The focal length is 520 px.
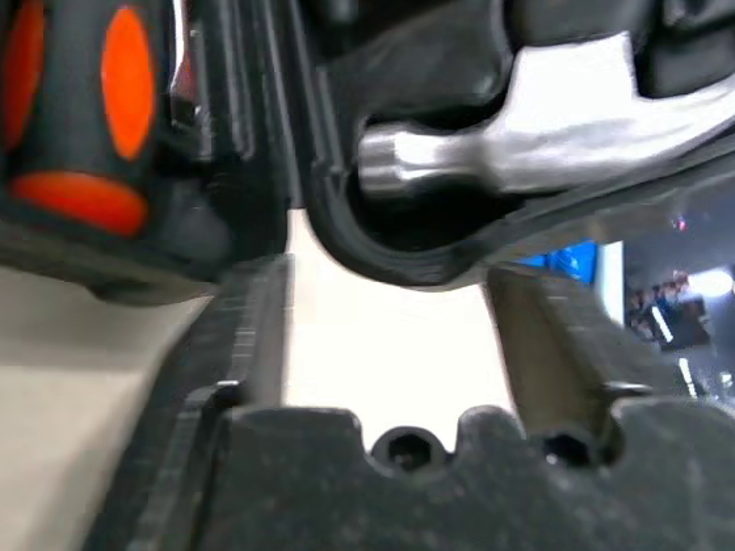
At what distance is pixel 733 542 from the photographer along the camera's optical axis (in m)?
0.048

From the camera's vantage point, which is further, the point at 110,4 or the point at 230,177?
the point at 230,177

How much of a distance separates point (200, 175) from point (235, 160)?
12 mm

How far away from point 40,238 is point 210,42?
100 mm

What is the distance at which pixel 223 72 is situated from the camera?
15.8 centimetres

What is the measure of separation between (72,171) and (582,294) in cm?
9.8

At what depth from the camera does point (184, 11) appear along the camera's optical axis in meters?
0.152

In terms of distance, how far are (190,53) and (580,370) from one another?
0.140 metres

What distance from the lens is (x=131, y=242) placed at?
0.333ft

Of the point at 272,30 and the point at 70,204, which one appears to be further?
the point at 272,30

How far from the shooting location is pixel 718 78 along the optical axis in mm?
114

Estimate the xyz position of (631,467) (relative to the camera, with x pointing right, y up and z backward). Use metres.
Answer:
(0.027, -0.020, -0.054)

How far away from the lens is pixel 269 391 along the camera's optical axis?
0.075 meters

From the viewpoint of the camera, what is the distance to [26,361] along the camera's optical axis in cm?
10.3

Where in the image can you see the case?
(385, 243)

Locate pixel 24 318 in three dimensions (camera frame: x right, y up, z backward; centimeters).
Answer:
(-7.0, -0.9, -10.4)

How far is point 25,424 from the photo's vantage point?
0.101 m

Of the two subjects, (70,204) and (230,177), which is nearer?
(70,204)
